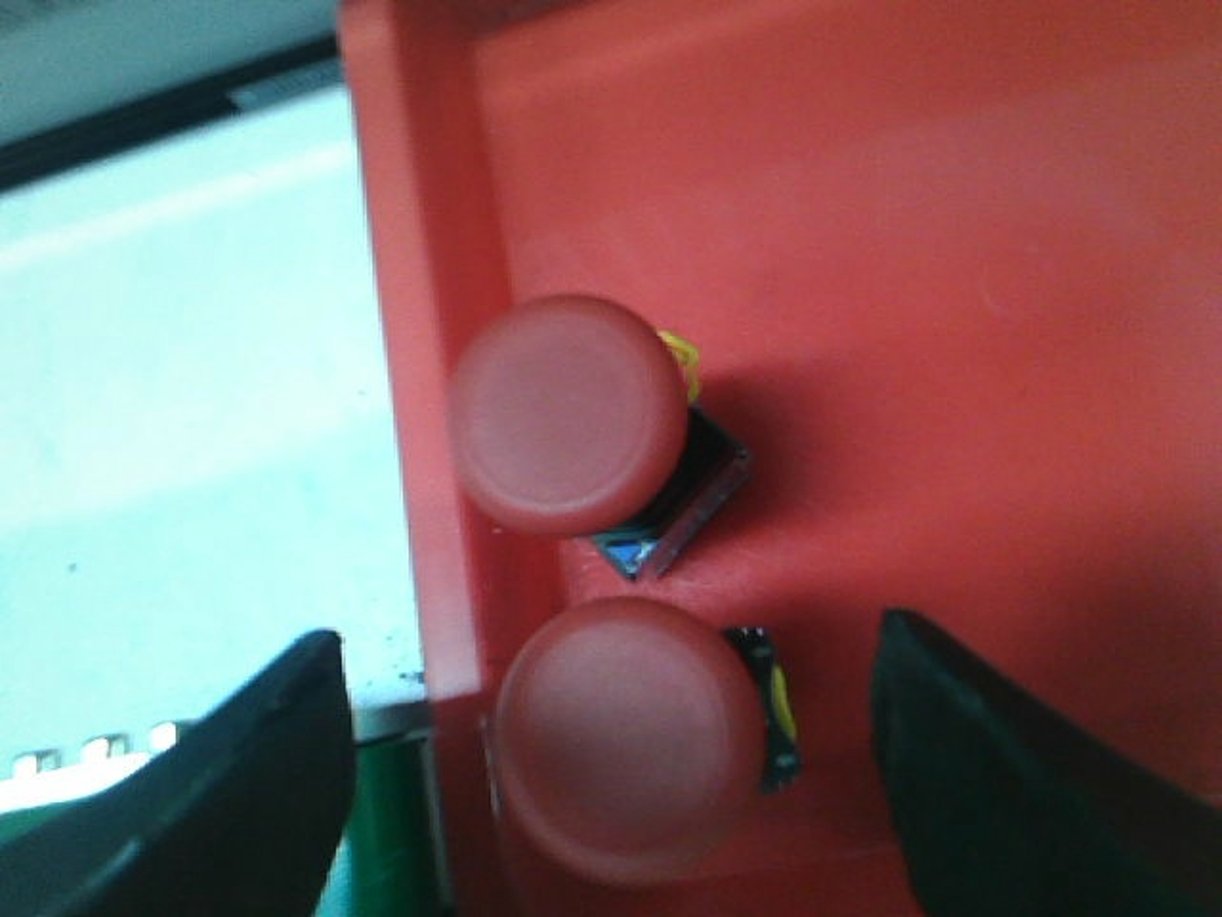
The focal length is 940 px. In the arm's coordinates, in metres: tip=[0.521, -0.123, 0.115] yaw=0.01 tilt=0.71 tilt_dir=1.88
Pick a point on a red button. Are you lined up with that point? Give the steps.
Red button: pixel (566, 392)
Where the gripper would land if lowered vertically: (654, 699)
Gap right in the picture: about -0.012 m
Gap up in the picture: about 0.045 m
Picture right, in the arm's axes = (cos(yaw), sin(yaw)) = (cos(0.01), sin(0.01)) = (1.000, 0.010)
Picture up, in the arm's axes = (-sin(yaw), cos(yaw)) = (-0.010, 1.000)
Move = gap right * picture right + gap up * picture up = -0.012 * (1.000, 0.010) + 0.045 * (-0.010, 1.000) = (-0.012, 0.045) m
Target = tip + move = (0.521, -0.123) + (-0.012, 0.045) = (0.509, -0.078) m
Distance to move = sqrt((-0.012)^2 + 0.045^2) = 0.047 m
Lined up (within 0.02 m)? 0.047 >= 0.02, so no
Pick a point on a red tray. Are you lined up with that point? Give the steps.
Red tray: pixel (927, 224)
Where the gripper would land if lowered vertically: (654, 699)
Gap right in the picture: about 0.051 m
Gap up in the picture: about 0.106 m
Picture right, in the arm's axes = (cos(yaw), sin(yaw)) = (cos(0.01), sin(0.01)) = (1.000, 0.010)
Picture up, in the arm's axes = (-sin(yaw), cos(yaw)) = (-0.010, 1.000)
Move = gap right * picture right + gap up * picture up = 0.051 * (1.000, 0.010) + 0.106 * (-0.010, 1.000) = (0.050, 0.107) m
Target = tip + move = (0.521, -0.123) + (0.050, 0.107) = (0.571, -0.016) m
Distance to move = sqrt(0.050^2 + 0.107^2) = 0.118 m
Lined up (within 0.02 m)? 0.118 >= 0.02, so no
